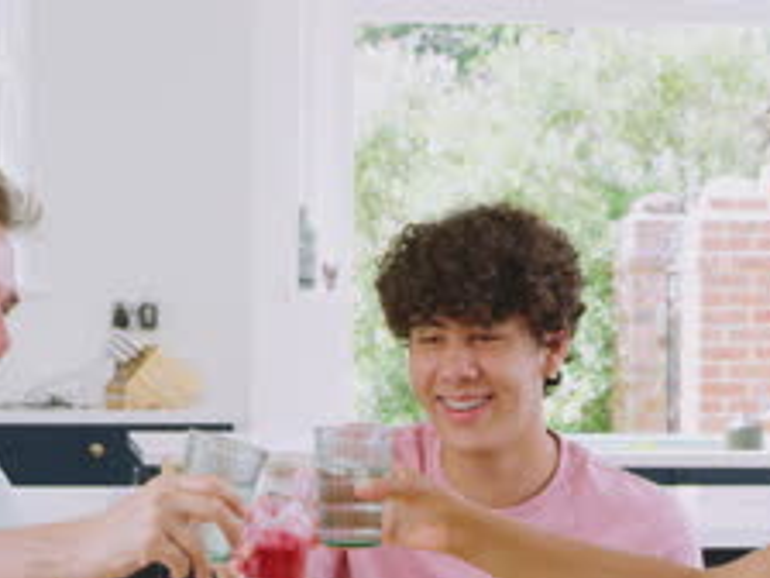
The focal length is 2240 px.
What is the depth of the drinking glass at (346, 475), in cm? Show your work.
Edges: (355, 423), (355, 548)
Physical size ≈ 10.7 cm
Size in pixels = 548 - 423 = 125 px
Depth = focal length * physical size / size in pixels = 2240 * 10.7 / 125 = 191.7 cm
